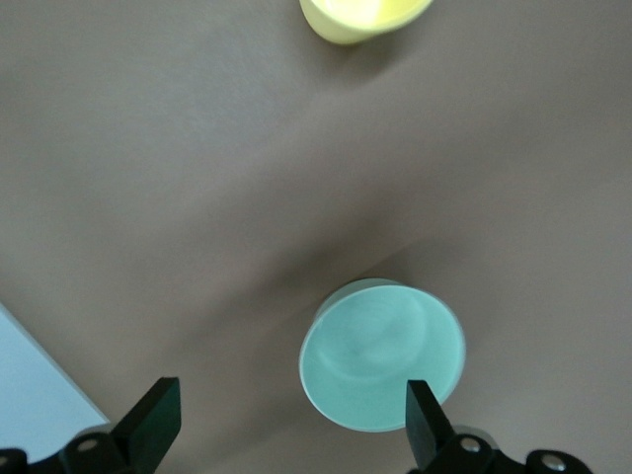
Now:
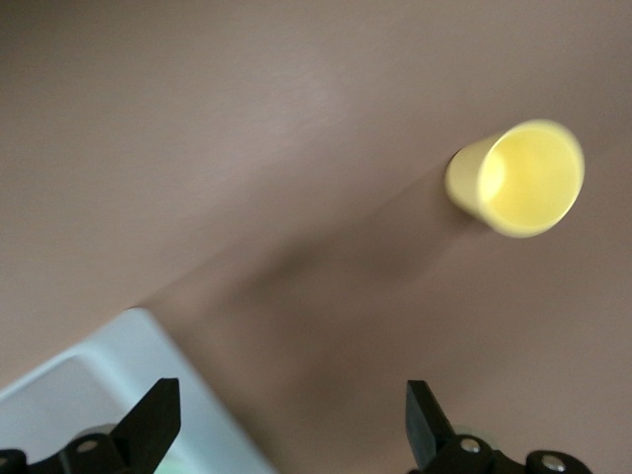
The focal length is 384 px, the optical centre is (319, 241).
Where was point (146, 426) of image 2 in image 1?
on the gripper
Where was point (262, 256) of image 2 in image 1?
[34, 103]
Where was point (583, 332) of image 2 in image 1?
[490, 242]
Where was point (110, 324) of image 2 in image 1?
out of view
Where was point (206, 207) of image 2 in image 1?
out of view
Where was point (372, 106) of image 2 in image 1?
out of view
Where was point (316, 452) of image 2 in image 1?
[139, 384]
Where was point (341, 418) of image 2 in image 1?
[169, 340]
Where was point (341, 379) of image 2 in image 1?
[164, 288]
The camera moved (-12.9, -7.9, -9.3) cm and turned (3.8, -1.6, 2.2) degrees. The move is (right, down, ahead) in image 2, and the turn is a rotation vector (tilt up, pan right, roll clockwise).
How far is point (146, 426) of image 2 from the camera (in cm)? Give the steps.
Match in image 1: it moves with the camera, so can't triangulate
Estimated depth ≈ 12.1 cm
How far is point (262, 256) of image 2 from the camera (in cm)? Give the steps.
Match in image 1: (34, 103)
Lens distortion: small
With the camera's turn undone = (34, 103) rotated by (-3.8, 1.6, -2.2) degrees = (51, 144)
Shift in x = 51 - 262 = -211 px
Pixels from centre = 51 - 319 = -268 px
Depth = (focal length × move right - pixels from centre × move ahead) / shift = (384 × (-12.9) - (-268) × (-9.3)) / (-211) = (-4953.6 - 2492.4) / (-211) = -7446 / (-211) = 35.3 cm
